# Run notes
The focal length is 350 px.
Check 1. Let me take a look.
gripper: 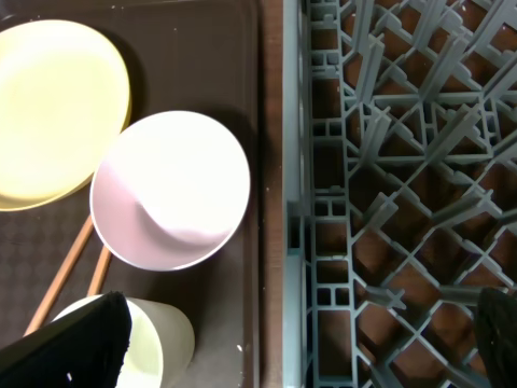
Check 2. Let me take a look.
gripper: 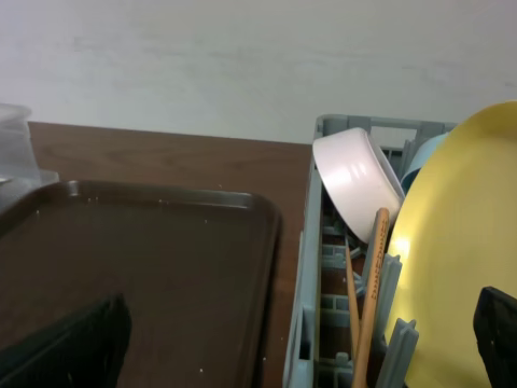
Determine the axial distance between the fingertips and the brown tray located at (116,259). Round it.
0.21 m
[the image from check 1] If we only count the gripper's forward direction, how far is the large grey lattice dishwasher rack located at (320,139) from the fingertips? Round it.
0.21 m
